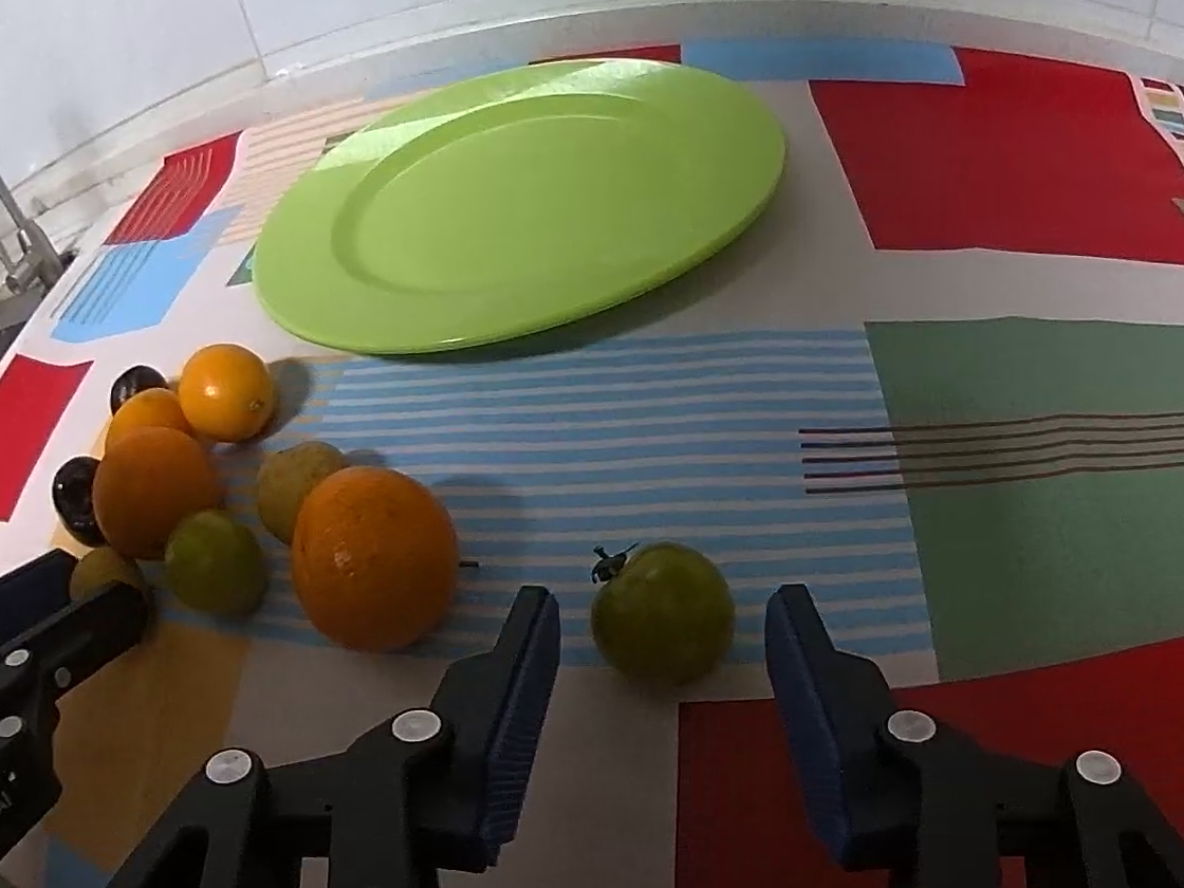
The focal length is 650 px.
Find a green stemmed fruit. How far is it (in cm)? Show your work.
Position in the image: (664, 632)
Endpoints: (590, 615), (735, 615)
Size in the image = 735 - 590 = 145 px
Real size ~ 2.8 cm
Distance from the camera = focal length * real size / size in the image = 650 * 2.8 / 145 = 12.6 cm
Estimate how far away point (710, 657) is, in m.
0.119
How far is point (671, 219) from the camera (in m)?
0.211
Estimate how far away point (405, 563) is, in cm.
11.9
